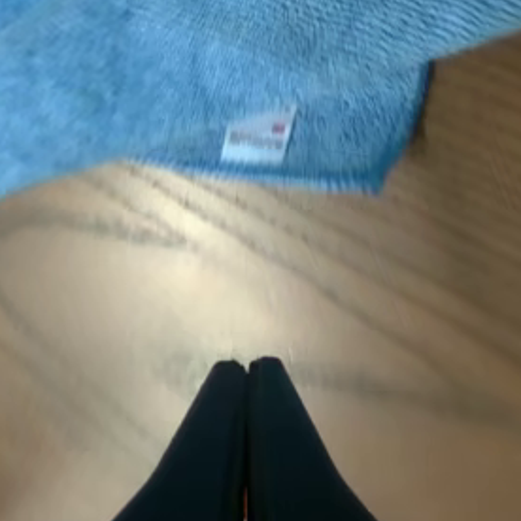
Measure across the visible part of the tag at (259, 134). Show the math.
Physical size ≈ 2.0 cm
Edge pixels: (225, 134), (289, 134)
Apparent size = 289 - 225 = 64 px
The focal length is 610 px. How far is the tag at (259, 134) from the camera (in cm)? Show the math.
Depth = focal length * physical size / apparent size = 610 * 2.0 / 64 = 19.1 cm
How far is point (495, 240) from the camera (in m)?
0.171
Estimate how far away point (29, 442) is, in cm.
25.1
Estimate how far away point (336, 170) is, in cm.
17.0
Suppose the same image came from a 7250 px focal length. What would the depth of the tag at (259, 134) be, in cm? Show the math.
Depth = focal length * physical size / apparent size = 7250 * 2.0 / 64 = 226.6 cm
